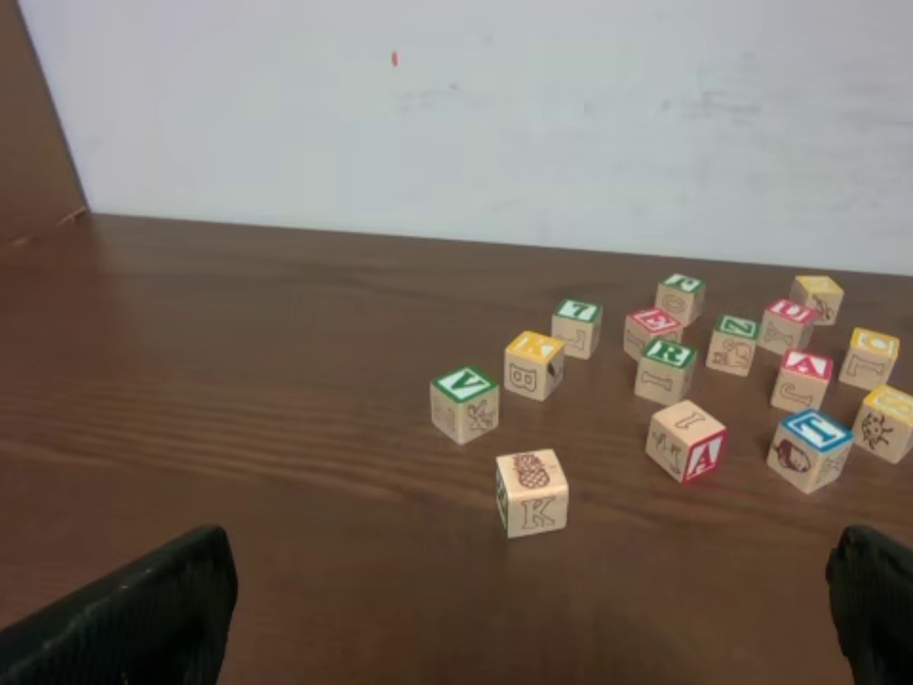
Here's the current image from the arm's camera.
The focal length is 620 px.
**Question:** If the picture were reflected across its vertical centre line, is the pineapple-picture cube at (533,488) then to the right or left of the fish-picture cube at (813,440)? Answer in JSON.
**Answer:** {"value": "right"}

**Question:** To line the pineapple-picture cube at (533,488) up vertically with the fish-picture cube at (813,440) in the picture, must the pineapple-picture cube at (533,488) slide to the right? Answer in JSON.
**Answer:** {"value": "yes"}

